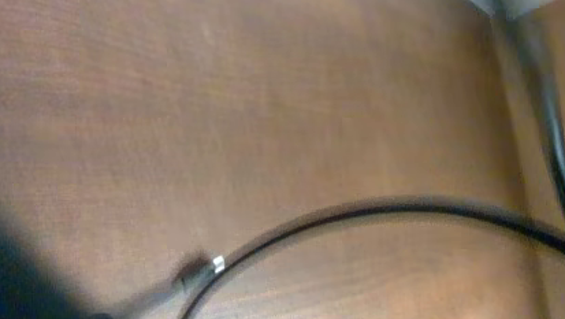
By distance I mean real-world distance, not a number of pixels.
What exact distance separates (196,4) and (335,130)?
0.161 m

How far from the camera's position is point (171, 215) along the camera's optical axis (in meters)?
0.283

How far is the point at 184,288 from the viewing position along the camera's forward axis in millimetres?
277

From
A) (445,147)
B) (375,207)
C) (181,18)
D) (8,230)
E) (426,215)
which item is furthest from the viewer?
(445,147)

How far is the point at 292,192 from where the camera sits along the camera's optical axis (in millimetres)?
360

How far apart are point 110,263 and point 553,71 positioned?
829 mm

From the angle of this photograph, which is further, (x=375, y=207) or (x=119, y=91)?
(x=375, y=207)

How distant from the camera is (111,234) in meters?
0.257

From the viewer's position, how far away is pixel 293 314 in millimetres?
330

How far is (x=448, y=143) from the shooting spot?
23.31 inches

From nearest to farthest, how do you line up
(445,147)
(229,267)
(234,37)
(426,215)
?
(229,267) < (234,37) < (426,215) < (445,147)

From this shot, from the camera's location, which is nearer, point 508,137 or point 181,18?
point 181,18

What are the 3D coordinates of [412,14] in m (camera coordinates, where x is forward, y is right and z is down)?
(0.598, 0.177, -0.197)

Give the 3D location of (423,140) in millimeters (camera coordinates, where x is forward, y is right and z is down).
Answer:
(541, 176, -24)

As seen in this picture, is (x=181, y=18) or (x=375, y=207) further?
(x=375, y=207)

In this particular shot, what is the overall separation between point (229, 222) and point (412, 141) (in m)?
0.290

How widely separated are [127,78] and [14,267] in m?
0.123

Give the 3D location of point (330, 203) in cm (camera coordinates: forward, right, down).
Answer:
(39.1, 4.3, 3.9)

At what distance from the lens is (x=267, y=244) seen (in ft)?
1.082

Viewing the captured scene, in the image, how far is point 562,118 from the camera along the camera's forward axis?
0.765 metres

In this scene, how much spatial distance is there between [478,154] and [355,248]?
0.367 metres

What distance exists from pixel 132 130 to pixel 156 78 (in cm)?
4.1

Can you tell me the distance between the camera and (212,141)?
0.319 m
